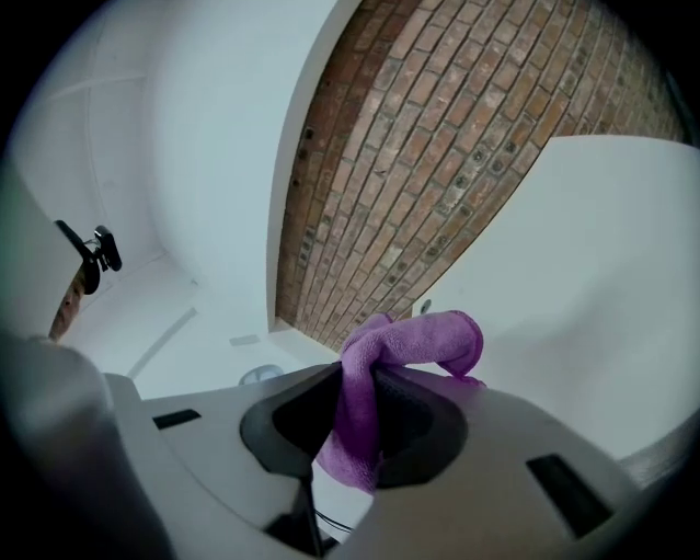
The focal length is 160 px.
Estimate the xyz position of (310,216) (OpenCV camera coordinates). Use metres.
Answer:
(-0.168, -0.269, 0.667)

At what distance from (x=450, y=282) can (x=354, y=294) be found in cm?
45.6

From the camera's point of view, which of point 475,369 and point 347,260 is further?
point 347,260

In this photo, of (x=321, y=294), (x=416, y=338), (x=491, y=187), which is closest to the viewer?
(x=416, y=338)

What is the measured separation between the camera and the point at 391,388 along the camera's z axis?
7.6cm

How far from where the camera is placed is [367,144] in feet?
1.441

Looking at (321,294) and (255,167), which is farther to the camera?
(321,294)

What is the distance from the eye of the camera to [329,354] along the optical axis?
1.252 metres

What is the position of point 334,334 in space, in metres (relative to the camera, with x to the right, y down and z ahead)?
(-0.109, 0.386, 1.125)

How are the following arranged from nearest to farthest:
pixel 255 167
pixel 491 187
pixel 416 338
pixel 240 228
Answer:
pixel 416 338 < pixel 491 187 < pixel 255 167 < pixel 240 228

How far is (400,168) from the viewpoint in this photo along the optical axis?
0.449 m

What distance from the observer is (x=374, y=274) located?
71.6cm

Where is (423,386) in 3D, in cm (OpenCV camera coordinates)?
(3.5, 5.1, 6.6)

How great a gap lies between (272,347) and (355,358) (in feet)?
4.367

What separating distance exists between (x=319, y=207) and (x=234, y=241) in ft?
1.496

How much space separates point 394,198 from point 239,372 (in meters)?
1.445

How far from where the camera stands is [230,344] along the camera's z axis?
3.598 ft

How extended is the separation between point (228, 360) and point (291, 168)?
1.341 meters

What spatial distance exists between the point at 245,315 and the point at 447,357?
1.449 m

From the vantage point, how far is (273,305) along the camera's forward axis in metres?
1.053

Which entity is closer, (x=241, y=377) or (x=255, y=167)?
(x=255, y=167)

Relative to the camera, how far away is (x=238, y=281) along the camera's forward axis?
90.9 cm

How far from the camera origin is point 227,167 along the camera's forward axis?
1.586 ft
